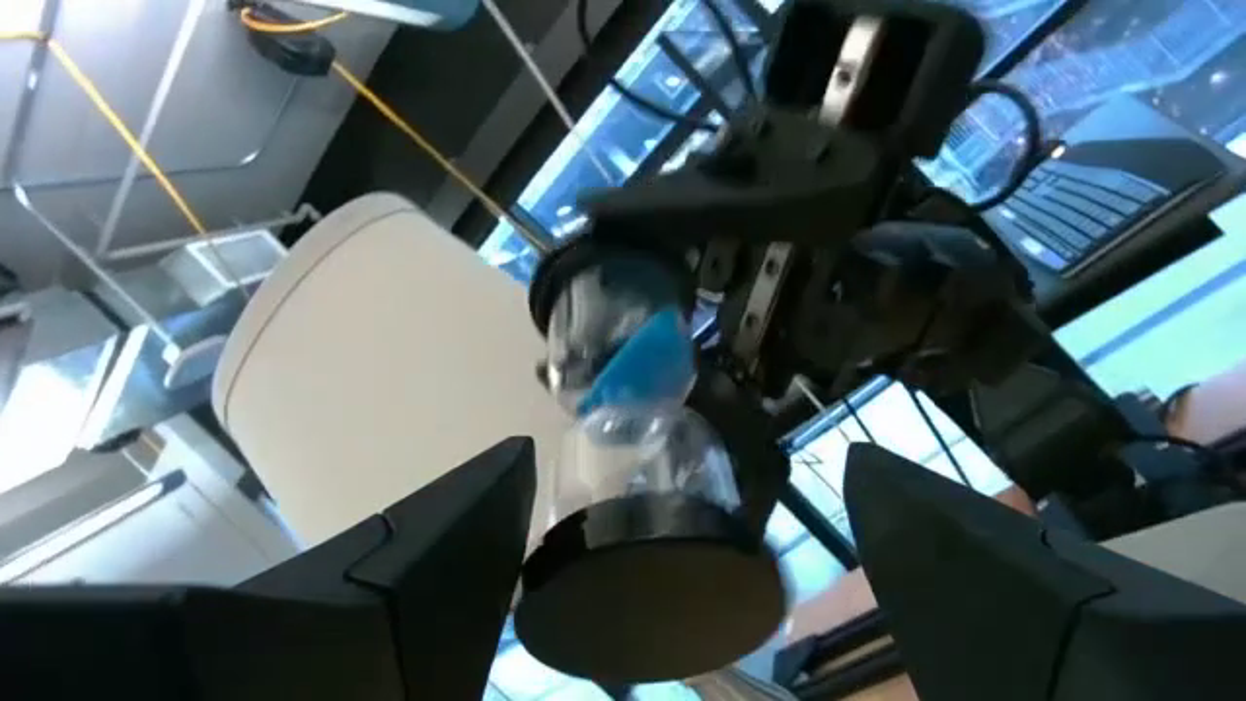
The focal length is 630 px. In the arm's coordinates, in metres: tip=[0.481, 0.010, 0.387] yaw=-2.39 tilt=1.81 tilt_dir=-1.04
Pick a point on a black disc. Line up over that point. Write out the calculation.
Black disc: pixel (651, 604)
Going straight down, the gripper lands at: (687, 466)
Offset right in the image: about -0.017 m
Offset up in the image: about -0.015 m
Image right, in the arm's axes = (cos(yaw), sin(yaw)) = (cos(-2.39), sin(-2.39)) = (-0.731, -0.683)
Image up, in the arm's axes = (-sin(yaw), cos(yaw)) = (0.683, -0.731)
Move = offset right * image right + offset up * image up = -0.017 * (-0.731, -0.683) + (-0.015) * (0.683, -0.731) = (0.002, 0.023) m
Goal = tip + move = (0.481, 0.010) + (0.002, 0.023) = (0.483, 0.033) m
Length of the move = sqrt(0.002^2 + 0.023^2) = 0.023 m
Lined up before moving (within 0.02 m)? 0.023 >= 0.02, so no
